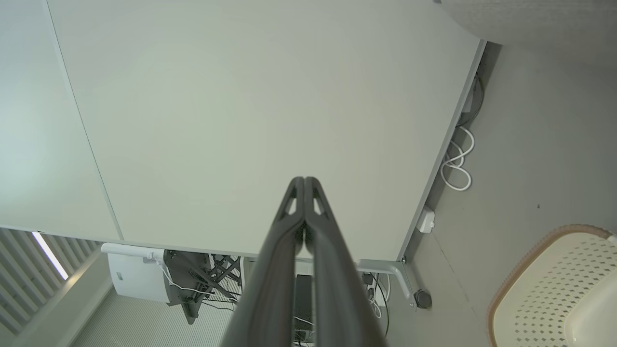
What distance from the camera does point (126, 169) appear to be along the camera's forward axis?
80.4 cm

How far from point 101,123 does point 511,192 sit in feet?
3.867

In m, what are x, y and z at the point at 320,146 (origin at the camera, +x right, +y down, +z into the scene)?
(0.046, -0.082, 0.755)

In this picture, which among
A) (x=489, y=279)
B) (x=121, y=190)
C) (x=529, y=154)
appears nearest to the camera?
(x=529, y=154)

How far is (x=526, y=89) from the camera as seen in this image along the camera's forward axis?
539 mm

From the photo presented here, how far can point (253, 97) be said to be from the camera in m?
0.681

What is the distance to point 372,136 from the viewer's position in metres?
0.736

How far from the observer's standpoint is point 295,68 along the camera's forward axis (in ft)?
2.103

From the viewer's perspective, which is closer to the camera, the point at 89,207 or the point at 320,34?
the point at 320,34

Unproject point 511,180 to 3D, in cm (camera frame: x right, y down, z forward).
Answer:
(51.2, 1.9, 56.9)

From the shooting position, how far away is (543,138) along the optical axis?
49.2cm

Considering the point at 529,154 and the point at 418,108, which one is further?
the point at 418,108

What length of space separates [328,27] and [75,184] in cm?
102.9

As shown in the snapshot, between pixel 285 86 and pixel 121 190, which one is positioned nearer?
pixel 285 86

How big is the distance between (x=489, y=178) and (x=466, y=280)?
0.316 metres

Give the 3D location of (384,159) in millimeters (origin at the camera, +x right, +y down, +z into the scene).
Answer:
(259, -43, 772)

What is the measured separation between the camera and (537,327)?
0.397 m

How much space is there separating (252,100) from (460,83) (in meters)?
0.595

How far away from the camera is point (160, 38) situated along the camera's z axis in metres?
0.603

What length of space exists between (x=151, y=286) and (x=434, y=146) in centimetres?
136.5

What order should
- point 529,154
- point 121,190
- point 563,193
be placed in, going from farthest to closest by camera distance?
point 121,190 > point 529,154 > point 563,193

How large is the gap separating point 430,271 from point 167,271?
3.601 feet

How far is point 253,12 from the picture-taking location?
57.7cm
